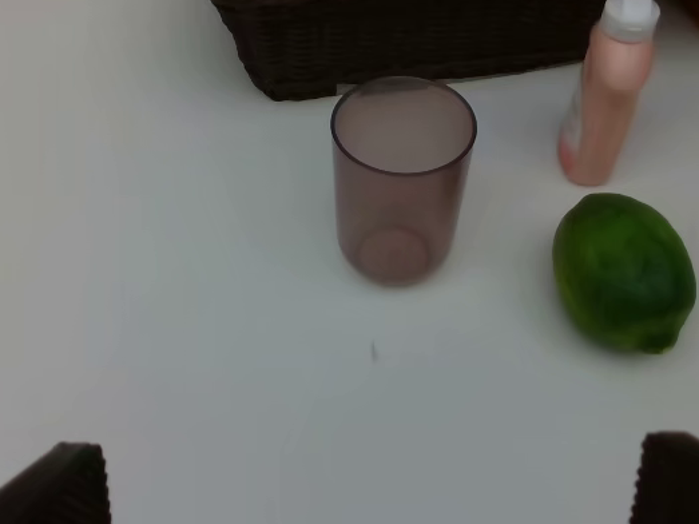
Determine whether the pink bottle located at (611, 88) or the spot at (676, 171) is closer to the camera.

pink bottle located at (611, 88)

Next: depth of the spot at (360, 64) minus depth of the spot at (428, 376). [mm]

112

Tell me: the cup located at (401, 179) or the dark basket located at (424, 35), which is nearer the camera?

cup

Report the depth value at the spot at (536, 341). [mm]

443

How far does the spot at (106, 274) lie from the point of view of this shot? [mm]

470

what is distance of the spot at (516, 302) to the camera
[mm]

460

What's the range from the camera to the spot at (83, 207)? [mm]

503

